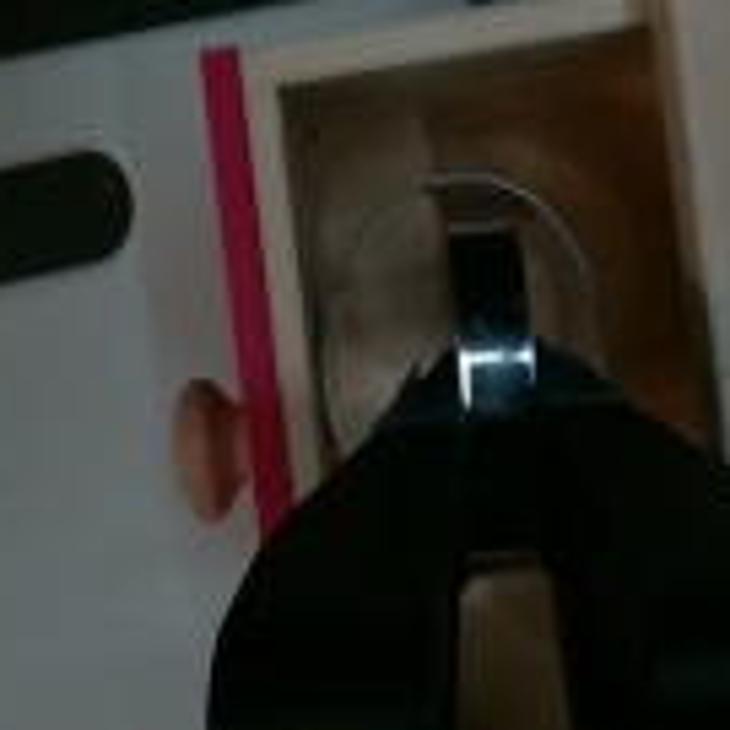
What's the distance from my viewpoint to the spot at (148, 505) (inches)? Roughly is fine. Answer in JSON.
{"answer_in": 9}

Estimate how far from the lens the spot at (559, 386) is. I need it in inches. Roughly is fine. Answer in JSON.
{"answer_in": 5}

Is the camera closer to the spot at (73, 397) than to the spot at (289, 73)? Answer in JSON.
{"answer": false}

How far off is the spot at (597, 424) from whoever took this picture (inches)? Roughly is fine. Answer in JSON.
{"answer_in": 4}

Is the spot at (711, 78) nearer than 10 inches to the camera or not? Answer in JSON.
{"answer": true}

